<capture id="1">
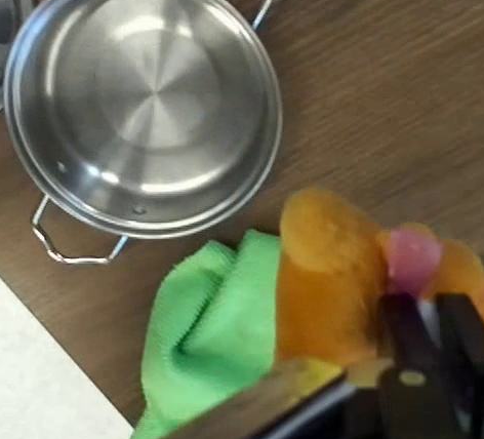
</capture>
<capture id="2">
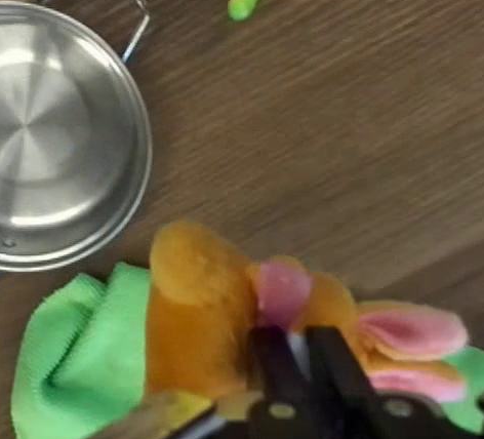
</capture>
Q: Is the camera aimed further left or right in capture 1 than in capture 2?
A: Left
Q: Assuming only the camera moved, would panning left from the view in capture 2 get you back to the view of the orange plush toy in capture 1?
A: Yes
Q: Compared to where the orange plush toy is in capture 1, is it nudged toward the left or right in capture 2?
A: Left
